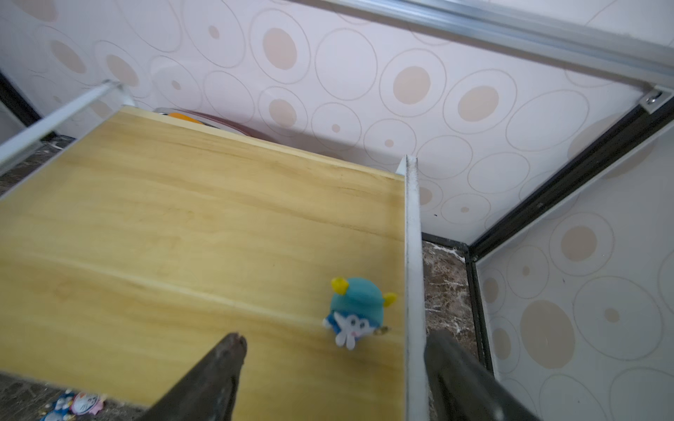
Query: Report the distance the blue figurine near 354,319 lies ahead of the fingertips along the gripper's heading. Reply in plain English.
Result: Roughly 2.0 centimeters ahead of the tips.
Query: In which direction and by how much should the end effector translate sideways to align with the blue figurine near 354,319? Reply in plain English.
Result: Should be 0.8 centimeters right.
